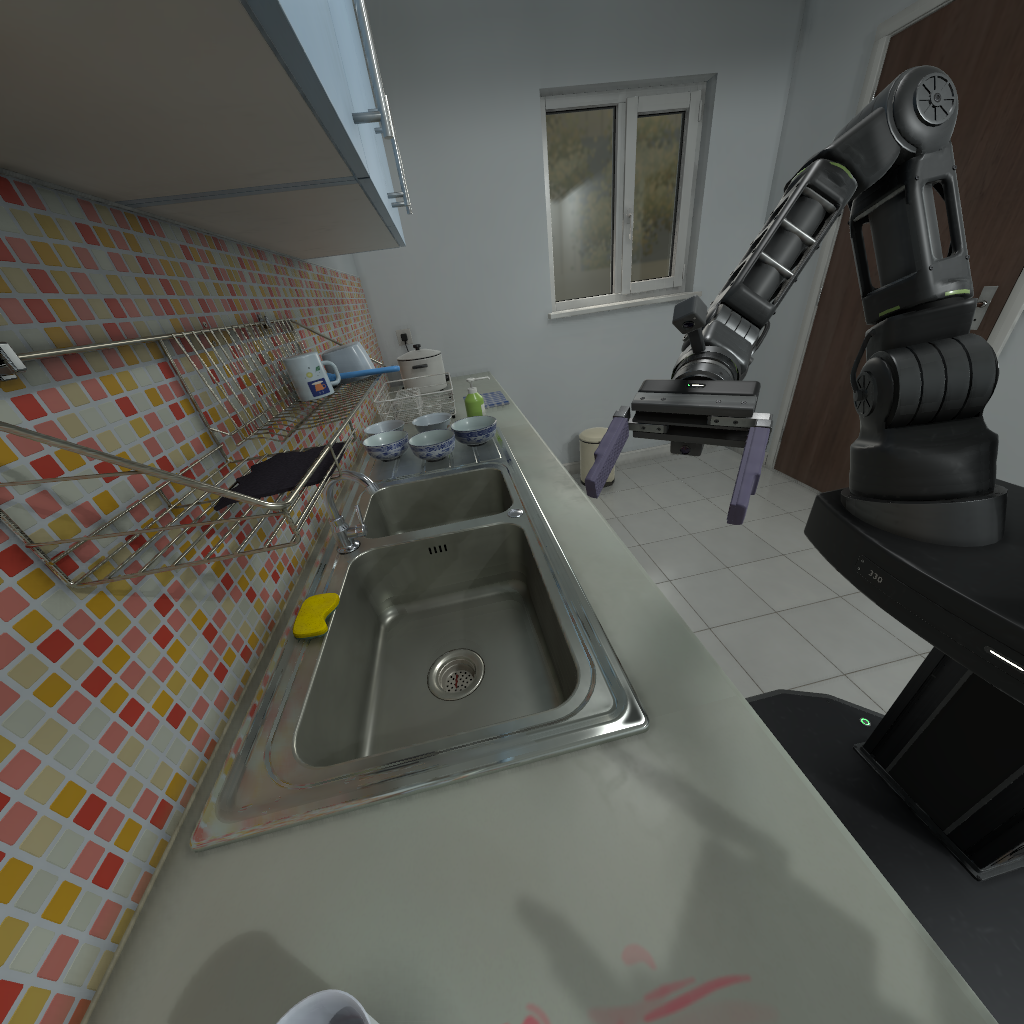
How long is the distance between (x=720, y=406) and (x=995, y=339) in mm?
2037

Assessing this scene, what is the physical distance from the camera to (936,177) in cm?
43.3

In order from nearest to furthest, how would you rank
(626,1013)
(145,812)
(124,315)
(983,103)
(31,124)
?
1. (626,1013)
2. (31,124)
3. (145,812)
4. (124,315)
5. (983,103)

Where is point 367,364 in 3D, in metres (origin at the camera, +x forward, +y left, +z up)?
(0.941, 0.369, 0.377)

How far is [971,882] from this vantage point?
2.251 feet

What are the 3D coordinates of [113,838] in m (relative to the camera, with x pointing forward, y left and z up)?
(0.330, 0.357, -0.293)

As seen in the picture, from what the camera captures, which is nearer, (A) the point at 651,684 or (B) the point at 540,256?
(A) the point at 651,684

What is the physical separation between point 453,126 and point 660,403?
2.33 metres

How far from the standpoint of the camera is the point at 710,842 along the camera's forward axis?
1.083ft

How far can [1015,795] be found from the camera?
2.018ft

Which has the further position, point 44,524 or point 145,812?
point 145,812

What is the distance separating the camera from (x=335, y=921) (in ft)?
1.04

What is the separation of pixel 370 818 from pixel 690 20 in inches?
125.38

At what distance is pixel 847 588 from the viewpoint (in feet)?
5.29

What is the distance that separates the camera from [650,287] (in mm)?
2384

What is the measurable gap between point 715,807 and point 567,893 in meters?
0.16

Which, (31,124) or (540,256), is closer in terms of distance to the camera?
(31,124)

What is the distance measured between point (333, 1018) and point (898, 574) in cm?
68.4

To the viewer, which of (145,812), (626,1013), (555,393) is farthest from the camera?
(555,393)

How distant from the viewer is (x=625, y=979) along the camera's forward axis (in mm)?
272

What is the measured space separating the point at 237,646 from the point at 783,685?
1597mm

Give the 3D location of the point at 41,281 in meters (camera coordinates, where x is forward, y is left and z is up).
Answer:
(0.364, 0.464, 0.227)

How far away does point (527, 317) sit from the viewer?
2282mm
